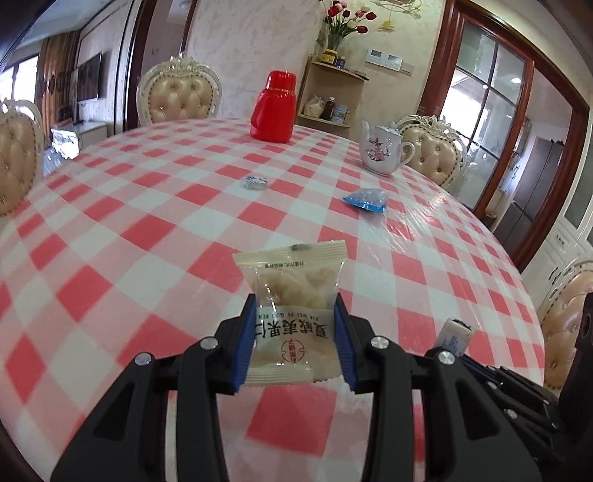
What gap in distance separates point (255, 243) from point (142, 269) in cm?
13.4

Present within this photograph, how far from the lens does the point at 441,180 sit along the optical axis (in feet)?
3.849

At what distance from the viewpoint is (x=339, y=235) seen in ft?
1.069

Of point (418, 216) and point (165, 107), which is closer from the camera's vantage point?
point (418, 216)

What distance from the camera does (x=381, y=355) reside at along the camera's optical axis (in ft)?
0.230

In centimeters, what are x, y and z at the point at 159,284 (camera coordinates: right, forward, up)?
(-12.9, 18.7, -3.9)

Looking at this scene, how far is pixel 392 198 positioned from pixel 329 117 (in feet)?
3.462

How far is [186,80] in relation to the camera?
0.958m

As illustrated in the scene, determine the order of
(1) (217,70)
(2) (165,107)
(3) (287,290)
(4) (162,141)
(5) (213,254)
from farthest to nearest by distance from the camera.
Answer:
(1) (217,70) → (2) (165,107) → (4) (162,141) → (5) (213,254) → (3) (287,290)

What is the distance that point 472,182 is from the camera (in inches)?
57.93

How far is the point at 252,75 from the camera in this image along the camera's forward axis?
113.5cm

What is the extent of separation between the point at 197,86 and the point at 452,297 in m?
1.496

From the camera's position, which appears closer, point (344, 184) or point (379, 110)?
point (344, 184)

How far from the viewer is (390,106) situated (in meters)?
1.251

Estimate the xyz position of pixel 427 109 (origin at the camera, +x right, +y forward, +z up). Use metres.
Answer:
(0.896, 1.156, 0.914)

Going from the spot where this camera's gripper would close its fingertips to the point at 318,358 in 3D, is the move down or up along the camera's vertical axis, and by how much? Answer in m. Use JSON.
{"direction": "down", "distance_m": 0.027}

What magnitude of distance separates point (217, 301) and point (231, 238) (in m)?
0.092

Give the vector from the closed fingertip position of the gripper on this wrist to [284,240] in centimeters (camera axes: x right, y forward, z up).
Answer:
(-1.4, 15.6, 4.0)

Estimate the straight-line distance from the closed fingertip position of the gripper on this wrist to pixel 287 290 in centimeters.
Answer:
1.4

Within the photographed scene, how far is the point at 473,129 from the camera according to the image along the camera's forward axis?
1.177 m

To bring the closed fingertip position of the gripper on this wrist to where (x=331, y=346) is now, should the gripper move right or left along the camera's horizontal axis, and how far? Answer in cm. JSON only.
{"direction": "right", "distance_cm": 2.0}

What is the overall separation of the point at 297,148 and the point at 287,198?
0.352 metres

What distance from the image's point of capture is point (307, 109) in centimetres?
124.3

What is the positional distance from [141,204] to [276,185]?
0.238m

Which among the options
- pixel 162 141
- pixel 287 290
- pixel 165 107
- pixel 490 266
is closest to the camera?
pixel 287 290

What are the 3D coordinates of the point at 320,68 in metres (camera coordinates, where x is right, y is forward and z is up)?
(0.158, 1.117, 1.103)

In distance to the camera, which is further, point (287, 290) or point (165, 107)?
point (165, 107)
